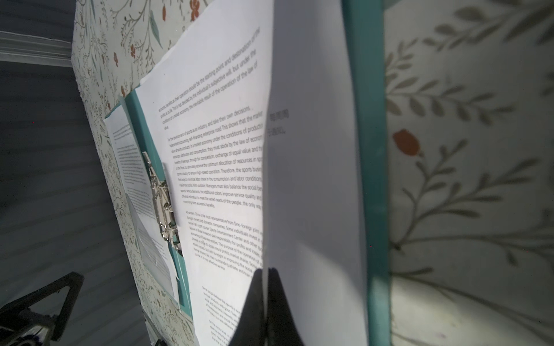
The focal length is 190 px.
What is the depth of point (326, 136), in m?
0.086
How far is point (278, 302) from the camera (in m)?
0.071
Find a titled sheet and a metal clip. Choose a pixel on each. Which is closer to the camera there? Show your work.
Titled sheet: at (156, 258), depth ≈ 34.3 cm
Metal clip: at (160, 191), depth ≈ 22.3 cm
Depths: 22.3 < 34.3
Closer: metal clip
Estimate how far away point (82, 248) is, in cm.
55.9
